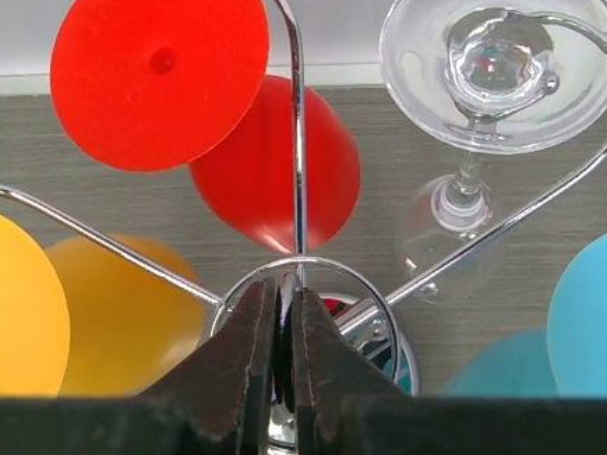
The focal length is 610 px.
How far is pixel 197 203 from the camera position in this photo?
53.1 centimetres

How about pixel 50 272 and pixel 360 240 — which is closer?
pixel 50 272

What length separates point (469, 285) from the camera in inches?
19.73

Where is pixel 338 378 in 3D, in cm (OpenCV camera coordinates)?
(0.5, 2.2, 8.7)

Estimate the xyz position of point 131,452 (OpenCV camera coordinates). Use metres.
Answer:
(-0.009, 0.012, 0.032)

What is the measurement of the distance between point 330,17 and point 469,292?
0.256 m

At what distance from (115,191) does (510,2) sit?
15.01 inches

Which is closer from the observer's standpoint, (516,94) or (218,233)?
(516,94)

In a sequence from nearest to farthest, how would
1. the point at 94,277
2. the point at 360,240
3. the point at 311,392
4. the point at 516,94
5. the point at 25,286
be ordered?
1. the point at 311,392
2. the point at 25,286
3. the point at 94,277
4. the point at 516,94
5. the point at 360,240

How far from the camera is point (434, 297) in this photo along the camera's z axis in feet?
1.639

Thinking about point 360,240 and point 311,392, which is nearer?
point 311,392

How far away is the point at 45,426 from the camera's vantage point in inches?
1.30

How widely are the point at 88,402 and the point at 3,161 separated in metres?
0.583

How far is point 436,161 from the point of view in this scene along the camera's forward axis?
1.742 feet

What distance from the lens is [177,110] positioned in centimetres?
17.9

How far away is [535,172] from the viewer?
524 mm

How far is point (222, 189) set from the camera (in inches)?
8.52

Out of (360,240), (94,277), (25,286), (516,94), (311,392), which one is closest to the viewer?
(311,392)

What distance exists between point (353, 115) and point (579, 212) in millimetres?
212

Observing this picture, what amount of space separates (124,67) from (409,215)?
0.367 metres

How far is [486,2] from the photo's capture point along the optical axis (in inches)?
10.48

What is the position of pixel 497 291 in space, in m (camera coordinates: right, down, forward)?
(0.160, 0.052, 0.498)

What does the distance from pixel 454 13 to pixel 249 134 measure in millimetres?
121
